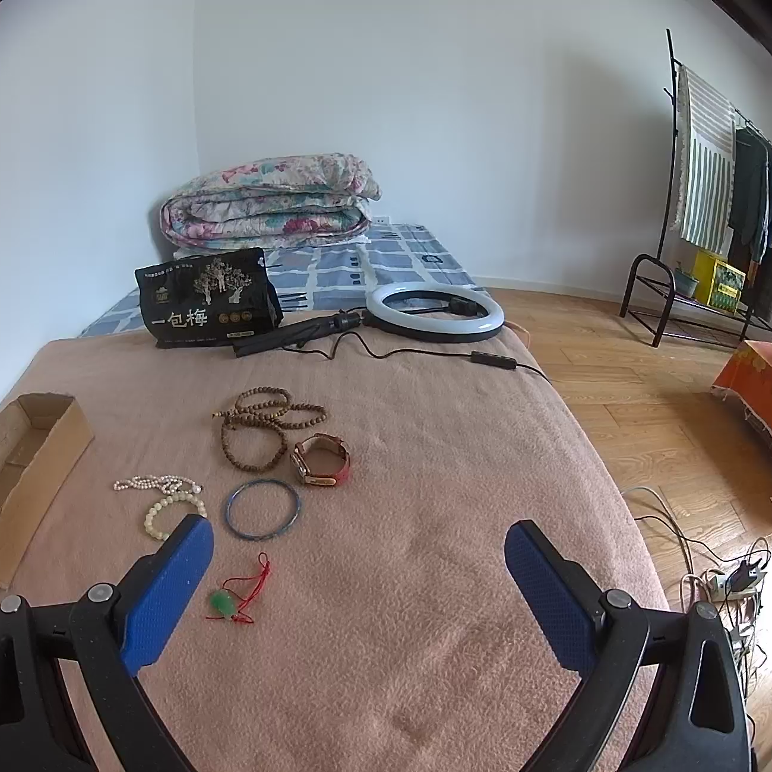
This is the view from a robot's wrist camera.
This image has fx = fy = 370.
Prompt: In the real world, how wide is the red-strapped watch at (322, 461), in mm? Digits only.
Response: 60

Prompt: The folded floral quilt at (270, 199) vs the pink blanket at (413, 594), which is nearer the lens?
Response: pink blanket

Prompt: Given the black printed bag at (208, 306) and the green pendant at (221, 603), return the one farther from the camera.
Response: black printed bag

Prompt: Camera distance of the red-strapped watch at (322, 461), in mm? Digits only.
Response: 370

